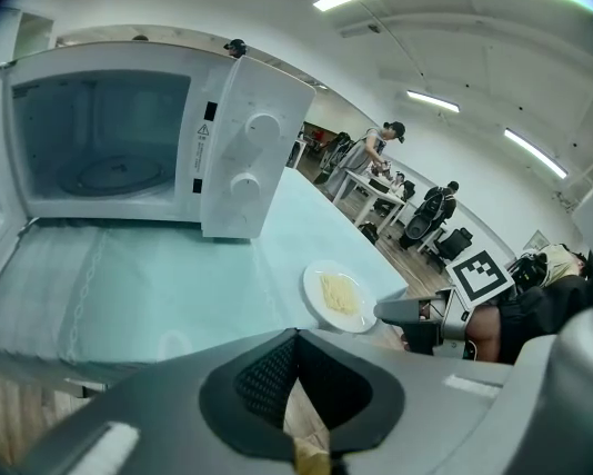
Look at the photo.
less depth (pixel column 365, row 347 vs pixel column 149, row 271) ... pixel column 365, row 347
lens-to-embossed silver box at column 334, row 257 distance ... no embossed silver box visible
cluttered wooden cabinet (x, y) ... can't see any cluttered wooden cabinet
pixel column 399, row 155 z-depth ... 4.4 m
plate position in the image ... column 338, row 297
